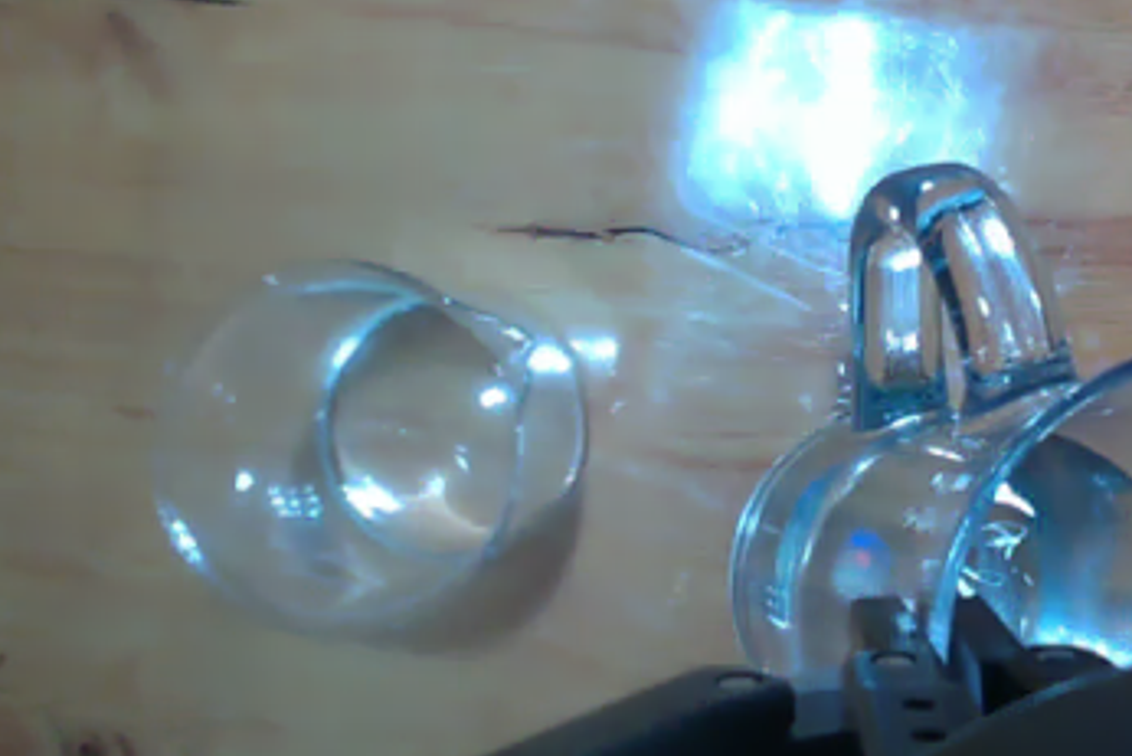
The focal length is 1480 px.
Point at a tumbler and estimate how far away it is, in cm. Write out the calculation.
Location: (368, 456)
Edges: (161, 412), (578, 496)
Span in the image = √((578 − 161)² + (496 − 412)²) = 425 px
Physical span ≈ 13.4 cm
Depth = focal length × physical span ÷ span in the image = 1480 × 13.4 ÷ 425 = 46.7 cm
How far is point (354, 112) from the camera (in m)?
0.457
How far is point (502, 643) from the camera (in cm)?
44.9
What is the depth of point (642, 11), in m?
0.448
